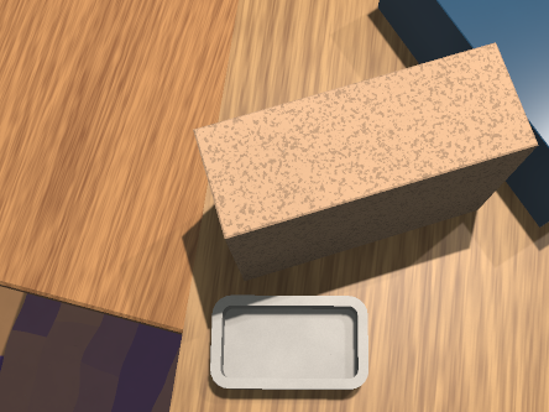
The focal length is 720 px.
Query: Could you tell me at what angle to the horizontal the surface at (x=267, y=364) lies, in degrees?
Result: 0
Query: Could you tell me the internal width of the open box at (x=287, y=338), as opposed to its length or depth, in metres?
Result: 0.039
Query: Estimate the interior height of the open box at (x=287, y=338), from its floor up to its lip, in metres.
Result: 0.014
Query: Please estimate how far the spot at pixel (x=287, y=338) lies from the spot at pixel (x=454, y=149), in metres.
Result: 0.151
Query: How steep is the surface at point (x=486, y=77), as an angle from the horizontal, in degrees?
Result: 0
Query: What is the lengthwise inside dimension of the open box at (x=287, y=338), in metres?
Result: 0.074
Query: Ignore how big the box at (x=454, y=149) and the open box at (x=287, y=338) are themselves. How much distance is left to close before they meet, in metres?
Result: 0.011
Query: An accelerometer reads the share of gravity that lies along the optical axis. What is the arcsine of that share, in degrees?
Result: 75
